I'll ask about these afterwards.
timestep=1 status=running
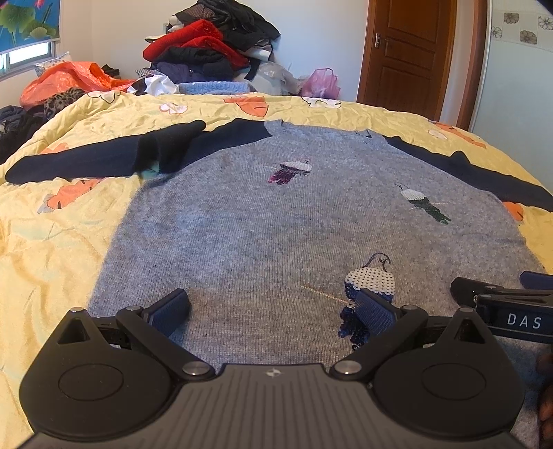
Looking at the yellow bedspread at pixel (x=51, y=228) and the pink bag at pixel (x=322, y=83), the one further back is the pink bag.
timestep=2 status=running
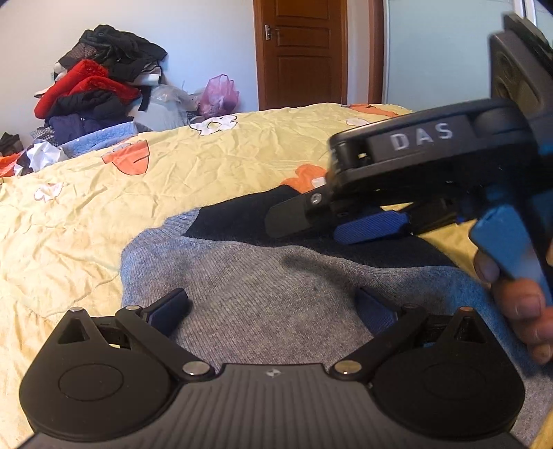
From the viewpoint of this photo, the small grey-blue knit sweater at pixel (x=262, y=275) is 143 millimeters away.
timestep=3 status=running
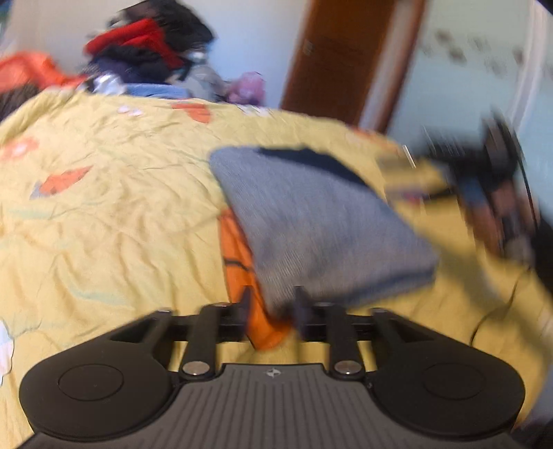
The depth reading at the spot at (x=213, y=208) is 275 millimeters.
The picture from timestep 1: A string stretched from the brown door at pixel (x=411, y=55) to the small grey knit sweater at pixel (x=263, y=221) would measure 2517 millimeters.
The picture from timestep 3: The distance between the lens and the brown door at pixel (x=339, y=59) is 2073 millimeters.
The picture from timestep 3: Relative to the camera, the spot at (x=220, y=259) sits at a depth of 221 millimeters.
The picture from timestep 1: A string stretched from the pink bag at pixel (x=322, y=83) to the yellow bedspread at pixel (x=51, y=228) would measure 2012 millimeters.
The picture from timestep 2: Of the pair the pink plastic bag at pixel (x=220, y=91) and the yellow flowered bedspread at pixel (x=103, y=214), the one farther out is the pink plastic bag.
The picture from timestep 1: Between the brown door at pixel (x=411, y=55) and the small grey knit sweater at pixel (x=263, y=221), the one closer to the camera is the small grey knit sweater.
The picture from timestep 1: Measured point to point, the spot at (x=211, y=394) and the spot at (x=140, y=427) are 19 millimeters apart.
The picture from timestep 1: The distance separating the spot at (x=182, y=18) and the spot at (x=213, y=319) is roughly 2009 millimeters.
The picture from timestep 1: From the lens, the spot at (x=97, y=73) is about 608 millimeters away.
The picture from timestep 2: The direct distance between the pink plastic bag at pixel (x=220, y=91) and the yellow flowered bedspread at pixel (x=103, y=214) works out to 1739 millimeters.
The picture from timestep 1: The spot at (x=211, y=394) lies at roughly 49 millimeters from the camera.
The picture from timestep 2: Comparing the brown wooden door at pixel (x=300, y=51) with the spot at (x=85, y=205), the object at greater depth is the brown wooden door at pixel (x=300, y=51).
